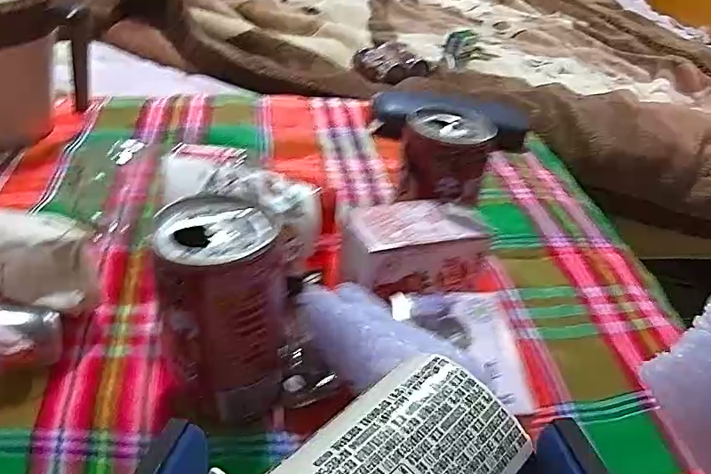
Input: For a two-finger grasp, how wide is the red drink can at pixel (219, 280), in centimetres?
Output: It measures about 4.6 centimetres.
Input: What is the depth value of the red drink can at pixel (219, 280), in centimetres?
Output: It's about 17.6 centimetres away.
